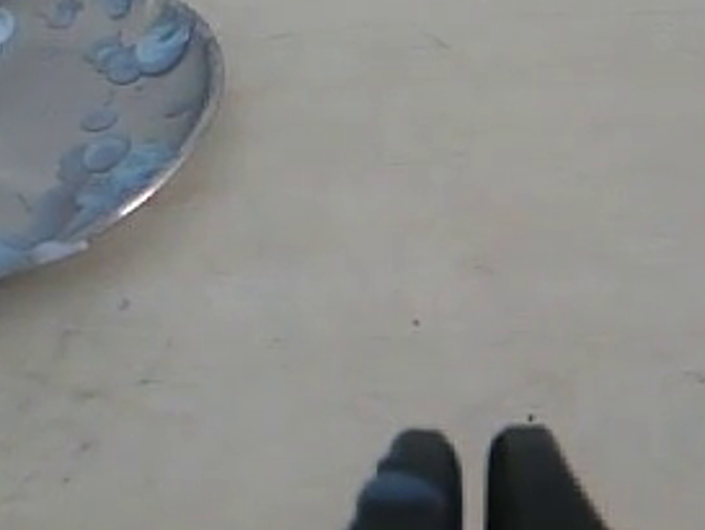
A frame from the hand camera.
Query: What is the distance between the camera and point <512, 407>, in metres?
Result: about 0.343 metres
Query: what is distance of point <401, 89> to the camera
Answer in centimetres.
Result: about 46.6 centimetres
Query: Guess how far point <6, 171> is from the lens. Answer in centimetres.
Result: about 46.4 centimetres
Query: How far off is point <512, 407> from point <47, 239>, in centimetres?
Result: about 16.8 centimetres
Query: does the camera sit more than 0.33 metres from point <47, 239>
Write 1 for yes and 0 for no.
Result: 1
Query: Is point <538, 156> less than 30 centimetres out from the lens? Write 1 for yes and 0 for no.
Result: 0
